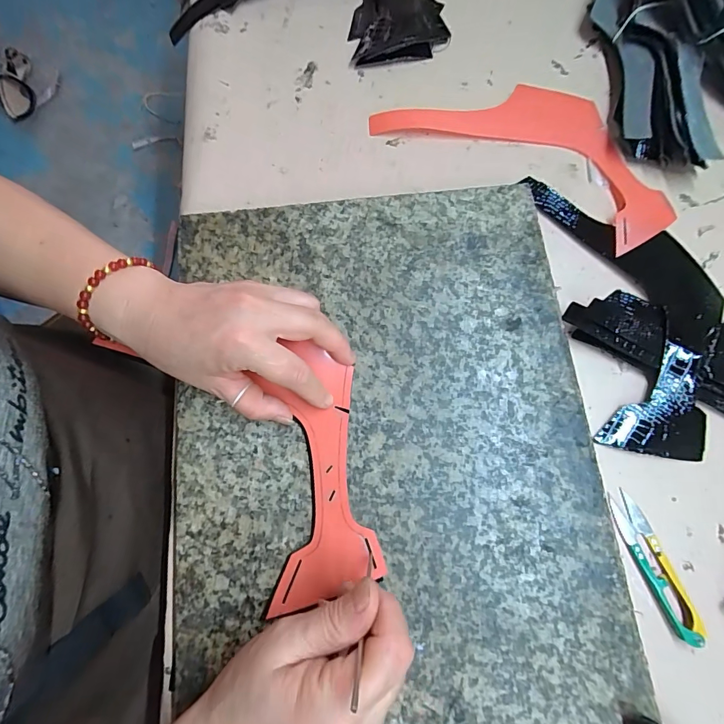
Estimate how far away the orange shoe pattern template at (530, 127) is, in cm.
37.3
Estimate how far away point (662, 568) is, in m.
0.28
